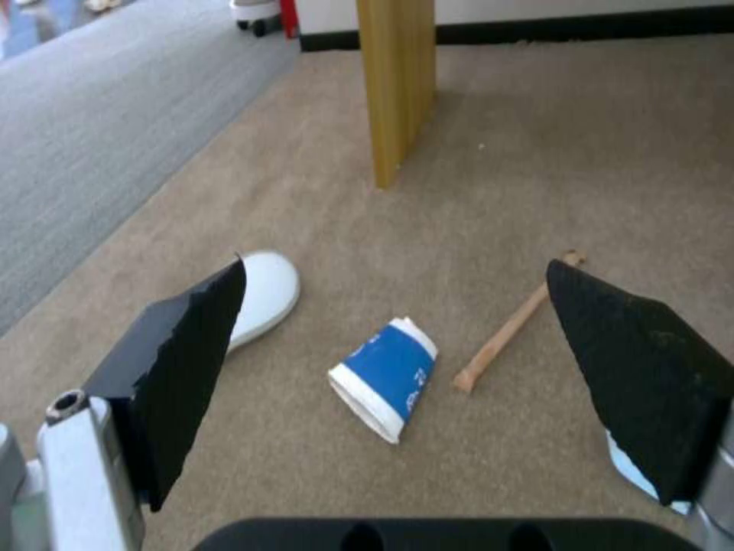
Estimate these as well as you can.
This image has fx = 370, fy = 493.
Q: What's the distance from my viewpoint to the blue paper cup seen at (385, 376)?
A: approx. 44cm
Q: Check: the spot at pixel (385, 291) nearer than 40cm to camera? Answer yes or no.
A: no
Q: Pick the farther one: the spot at pixel (17, 350) or the spot at pixel (183, 105).
A: the spot at pixel (183, 105)
